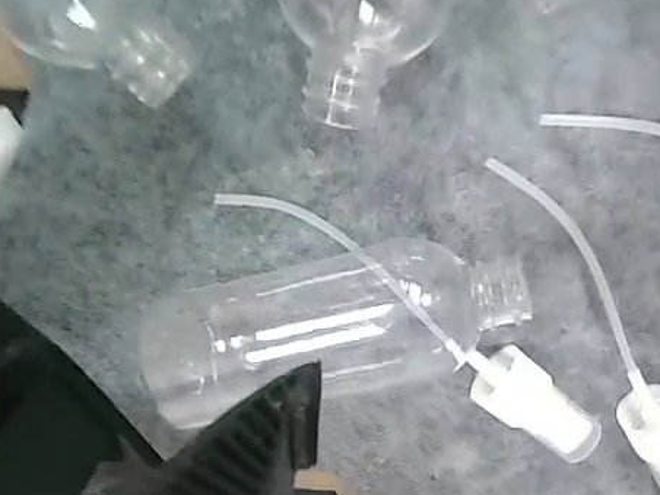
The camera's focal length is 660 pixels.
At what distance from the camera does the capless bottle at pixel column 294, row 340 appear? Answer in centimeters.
22.5 cm
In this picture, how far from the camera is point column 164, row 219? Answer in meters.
0.213 m
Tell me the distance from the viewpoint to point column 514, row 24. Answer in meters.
0.181 m
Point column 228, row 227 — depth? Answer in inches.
8.3 in
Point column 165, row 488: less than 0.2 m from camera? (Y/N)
Y
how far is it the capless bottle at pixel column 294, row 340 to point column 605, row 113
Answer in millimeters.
122 mm
